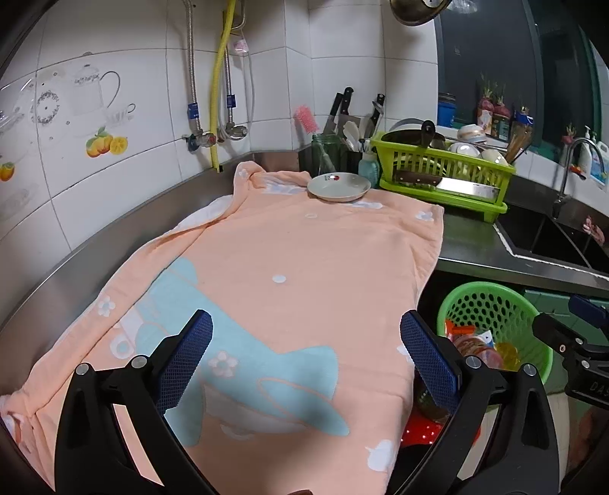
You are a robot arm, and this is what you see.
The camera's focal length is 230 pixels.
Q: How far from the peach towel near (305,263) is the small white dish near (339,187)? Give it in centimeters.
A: 36.5
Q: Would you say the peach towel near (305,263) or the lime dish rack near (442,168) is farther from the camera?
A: lime dish rack
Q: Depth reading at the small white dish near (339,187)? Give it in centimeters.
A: 69.1
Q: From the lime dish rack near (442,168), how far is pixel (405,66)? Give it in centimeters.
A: 46.0
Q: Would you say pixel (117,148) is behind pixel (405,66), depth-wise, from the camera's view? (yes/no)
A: No.
